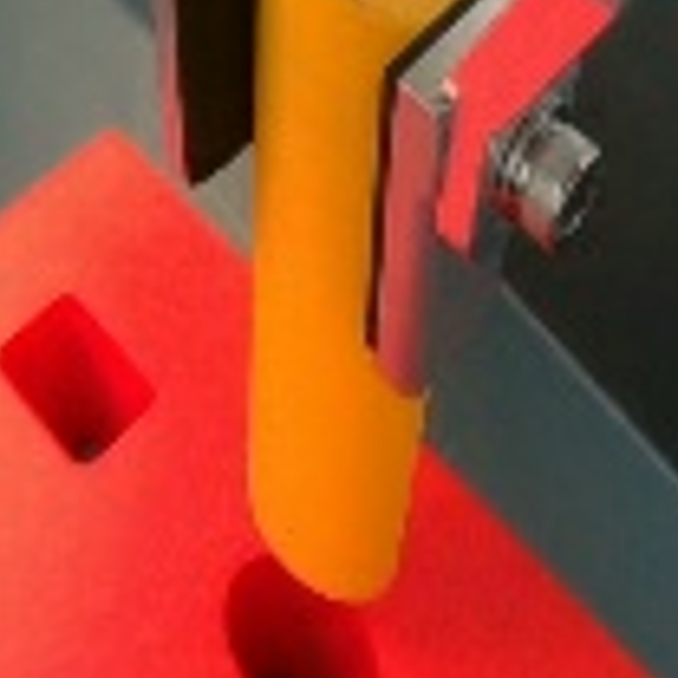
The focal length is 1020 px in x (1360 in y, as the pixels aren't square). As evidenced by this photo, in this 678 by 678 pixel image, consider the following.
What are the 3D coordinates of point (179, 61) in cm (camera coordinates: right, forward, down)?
(-2.2, 13.8, -2.8)

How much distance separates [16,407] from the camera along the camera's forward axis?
237 mm

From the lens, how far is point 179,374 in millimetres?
245

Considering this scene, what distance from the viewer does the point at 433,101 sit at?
10.9 cm

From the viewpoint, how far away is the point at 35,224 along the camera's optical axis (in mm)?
265

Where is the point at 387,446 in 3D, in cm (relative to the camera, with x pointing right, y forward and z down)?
(0.8, 17.1, 1.4)

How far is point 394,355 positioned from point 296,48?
3.2 cm

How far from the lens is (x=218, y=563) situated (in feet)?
0.73

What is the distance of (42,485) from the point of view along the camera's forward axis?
22.8 centimetres

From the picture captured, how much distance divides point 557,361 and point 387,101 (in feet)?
0.69

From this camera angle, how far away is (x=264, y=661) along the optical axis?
24.7 cm

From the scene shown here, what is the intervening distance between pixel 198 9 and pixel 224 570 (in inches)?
4.35

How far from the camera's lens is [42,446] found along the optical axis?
232 millimetres

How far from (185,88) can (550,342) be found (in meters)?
0.20

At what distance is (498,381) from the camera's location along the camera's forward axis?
0.31 metres

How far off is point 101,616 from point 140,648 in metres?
0.01

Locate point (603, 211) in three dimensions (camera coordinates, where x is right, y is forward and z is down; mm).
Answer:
(76, 301, -27)
